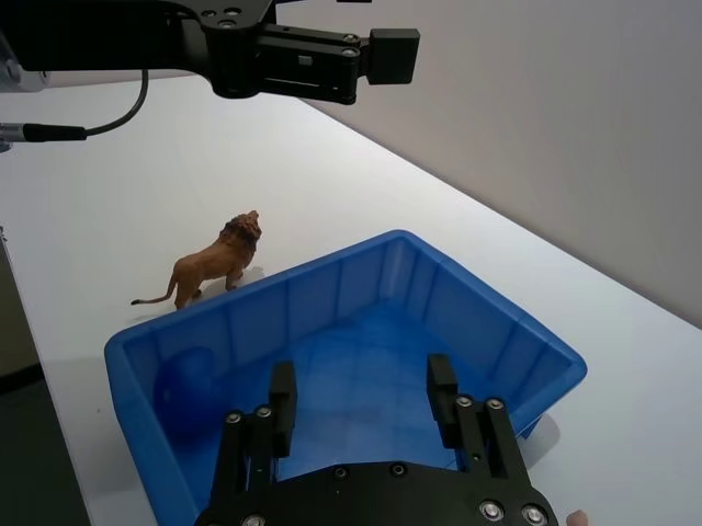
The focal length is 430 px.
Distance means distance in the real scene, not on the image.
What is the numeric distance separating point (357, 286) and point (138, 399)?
0.608 ft

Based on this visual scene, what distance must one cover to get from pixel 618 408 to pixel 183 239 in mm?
417

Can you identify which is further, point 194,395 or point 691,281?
point 691,281

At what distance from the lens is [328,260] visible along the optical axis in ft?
1.06

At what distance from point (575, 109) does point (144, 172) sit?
49.9cm

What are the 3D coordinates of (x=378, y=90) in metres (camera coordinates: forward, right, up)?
(0.647, 0.045, 0.261)

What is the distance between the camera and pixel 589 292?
0.44 meters

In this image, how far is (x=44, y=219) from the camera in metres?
0.44

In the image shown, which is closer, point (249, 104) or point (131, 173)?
point (131, 173)

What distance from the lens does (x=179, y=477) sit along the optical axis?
0.639 ft

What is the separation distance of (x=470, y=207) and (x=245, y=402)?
0.38m

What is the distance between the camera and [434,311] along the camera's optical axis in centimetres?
35.6

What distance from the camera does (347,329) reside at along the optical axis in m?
0.36

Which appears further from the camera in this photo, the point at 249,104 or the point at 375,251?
the point at 249,104

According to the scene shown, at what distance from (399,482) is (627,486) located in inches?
10.40

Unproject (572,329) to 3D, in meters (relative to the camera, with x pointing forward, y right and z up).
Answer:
(0.397, 0.206, -0.061)

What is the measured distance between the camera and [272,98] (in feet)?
2.56

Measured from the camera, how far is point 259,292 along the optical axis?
292 mm

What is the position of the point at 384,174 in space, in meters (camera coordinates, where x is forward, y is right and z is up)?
(0.595, 0.049, 0.123)

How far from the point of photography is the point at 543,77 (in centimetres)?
45.6

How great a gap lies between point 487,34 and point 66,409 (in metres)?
0.54

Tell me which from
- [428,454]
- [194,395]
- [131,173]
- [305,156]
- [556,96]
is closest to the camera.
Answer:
[194,395]

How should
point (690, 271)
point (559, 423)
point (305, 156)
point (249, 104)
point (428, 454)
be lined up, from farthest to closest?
point (249, 104), point (305, 156), point (690, 271), point (559, 423), point (428, 454)
